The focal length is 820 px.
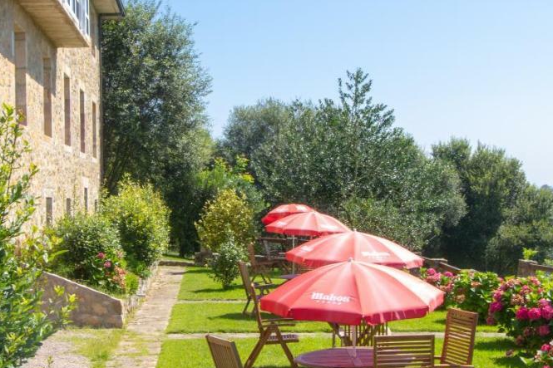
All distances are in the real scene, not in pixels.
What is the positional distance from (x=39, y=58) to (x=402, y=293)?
1182 centimetres

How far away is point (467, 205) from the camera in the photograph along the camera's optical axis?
45.0m

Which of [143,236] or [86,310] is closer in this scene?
[86,310]

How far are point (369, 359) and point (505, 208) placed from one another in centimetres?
3902

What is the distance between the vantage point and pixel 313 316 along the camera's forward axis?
265 inches

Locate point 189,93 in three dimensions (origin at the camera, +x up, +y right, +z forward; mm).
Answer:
(3371, -3257, 30343)

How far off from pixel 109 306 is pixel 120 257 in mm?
3531

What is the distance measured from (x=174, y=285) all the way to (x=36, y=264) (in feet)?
52.7

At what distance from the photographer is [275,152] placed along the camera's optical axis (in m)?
29.6

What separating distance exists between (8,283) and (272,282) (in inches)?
610

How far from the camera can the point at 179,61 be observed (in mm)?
30366

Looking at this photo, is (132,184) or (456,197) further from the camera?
(456,197)

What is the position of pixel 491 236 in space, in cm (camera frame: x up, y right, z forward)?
(-279, 1140, 4435)

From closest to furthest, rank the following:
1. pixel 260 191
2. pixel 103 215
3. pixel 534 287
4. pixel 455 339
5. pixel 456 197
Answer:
pixel 455 339 → pixel 534 287 → pixel 103 215 → pixel 260 191 → pixel 456 197

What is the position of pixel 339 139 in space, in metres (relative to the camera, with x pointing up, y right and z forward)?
(1.28, 1.82, 23.89)

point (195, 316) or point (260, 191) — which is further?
point (260, 191)

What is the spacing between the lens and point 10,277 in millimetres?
4890

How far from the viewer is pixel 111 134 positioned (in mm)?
29613

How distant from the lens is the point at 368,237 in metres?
10.3

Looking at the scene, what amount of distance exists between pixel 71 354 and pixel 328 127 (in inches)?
573

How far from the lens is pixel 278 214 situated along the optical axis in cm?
1967

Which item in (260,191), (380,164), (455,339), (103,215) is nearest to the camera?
(455,339)

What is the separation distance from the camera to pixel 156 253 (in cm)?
2094
